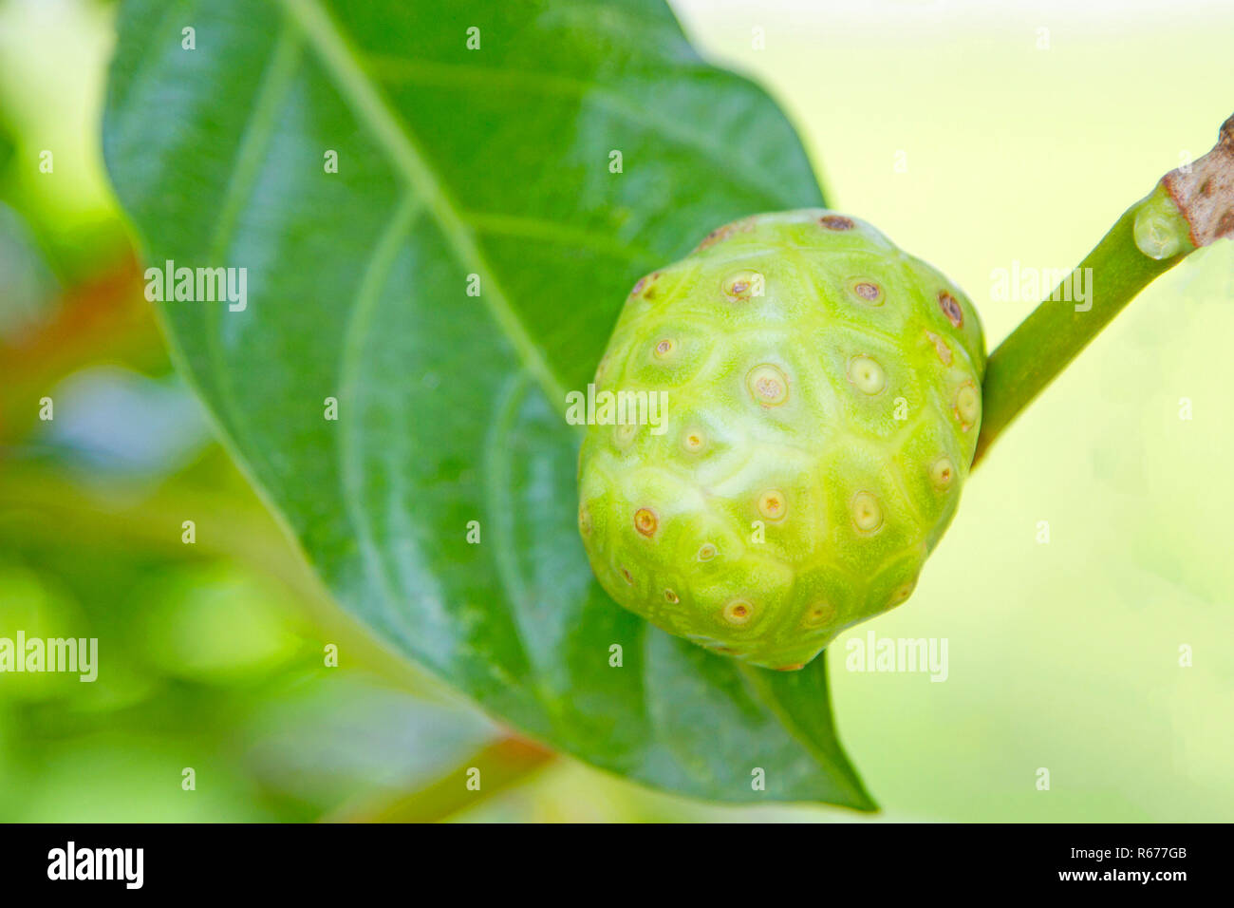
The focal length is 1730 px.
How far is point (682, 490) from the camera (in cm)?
21.4
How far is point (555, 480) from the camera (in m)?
0.262
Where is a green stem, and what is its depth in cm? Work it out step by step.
Pixel: (1080, 316)
Edges: (974, 464), (1173, 208)
Size in pixels = sqrt((1173 - 974)**2 + (464 - 208)**2) = 324 px
Actual size ~ 3.9 cm
Depth = focal length * actual size / size in pixels = 1730 * 3.9 / 324 = 20.8 cm
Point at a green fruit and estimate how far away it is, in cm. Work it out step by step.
Pixel: (778, 435)
Edges: (682, 635), (879, 235)
Size in pixels = sqrt((879 - 682)**2 + (635 - 235)**2) = 446 px
Actual size ~ 5.6 cm
Depth = focal length * actual size / size in pixels = 1730 * 5.6 / 446 = 21.7 cm
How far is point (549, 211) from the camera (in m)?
0.266
